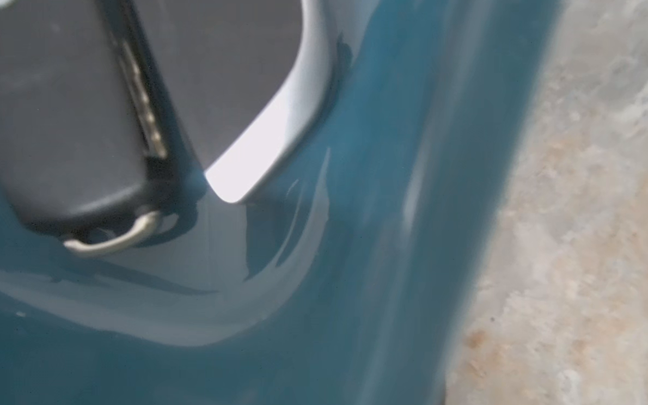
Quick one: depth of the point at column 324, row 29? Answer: It's roughly 7.8 centimeters from the lens.
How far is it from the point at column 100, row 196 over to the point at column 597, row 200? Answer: approx 11.4 centimeters
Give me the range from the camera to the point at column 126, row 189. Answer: 8.3 centimeters or so.
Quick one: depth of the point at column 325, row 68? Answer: I'd say 8.0 centimeters.
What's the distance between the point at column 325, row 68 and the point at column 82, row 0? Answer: Approximately 4.8 centimeters.
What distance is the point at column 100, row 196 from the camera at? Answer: Its depth is about 8.4 centimeters.
